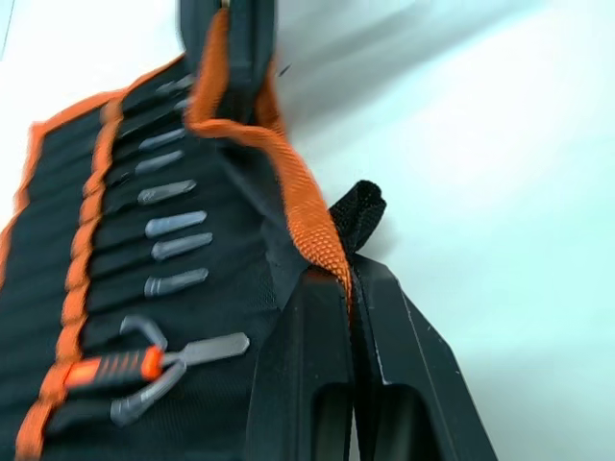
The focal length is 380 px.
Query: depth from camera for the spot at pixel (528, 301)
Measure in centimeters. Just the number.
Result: 10.3
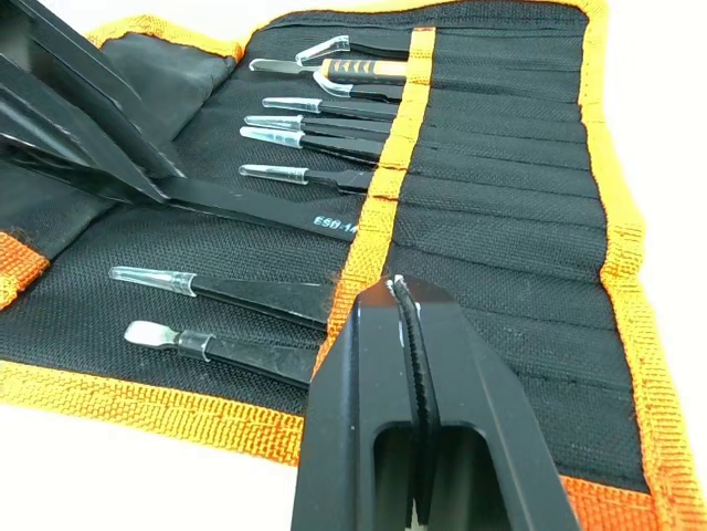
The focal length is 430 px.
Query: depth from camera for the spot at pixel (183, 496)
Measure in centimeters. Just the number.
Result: 8.9
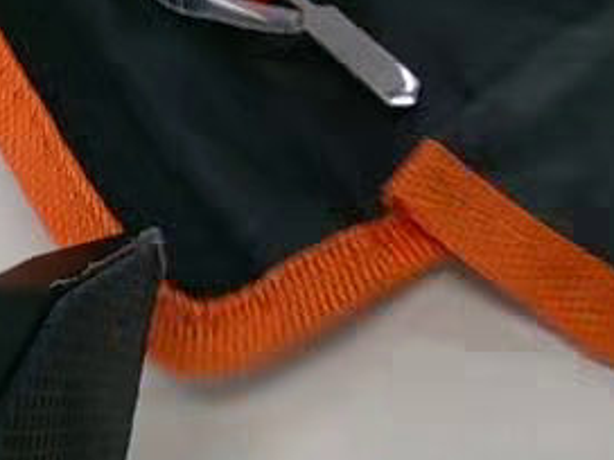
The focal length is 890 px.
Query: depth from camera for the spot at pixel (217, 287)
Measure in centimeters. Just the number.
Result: 11.9
